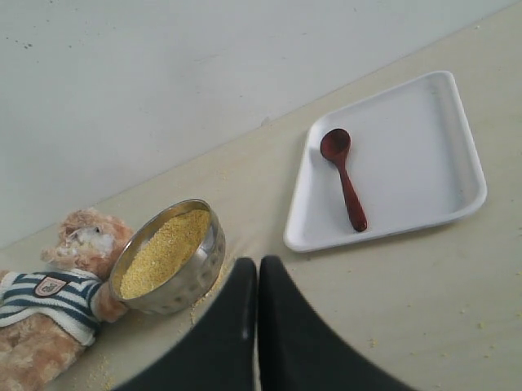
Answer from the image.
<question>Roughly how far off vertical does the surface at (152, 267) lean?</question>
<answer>73°</answer>
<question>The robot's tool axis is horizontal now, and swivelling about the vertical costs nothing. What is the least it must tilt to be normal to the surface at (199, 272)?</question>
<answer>17°</answer>
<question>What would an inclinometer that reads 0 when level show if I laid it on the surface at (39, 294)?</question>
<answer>32°</answer>
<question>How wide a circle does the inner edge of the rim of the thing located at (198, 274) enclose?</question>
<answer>13.2 cm</answer>
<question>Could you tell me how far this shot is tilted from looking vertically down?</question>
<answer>60°</answer>
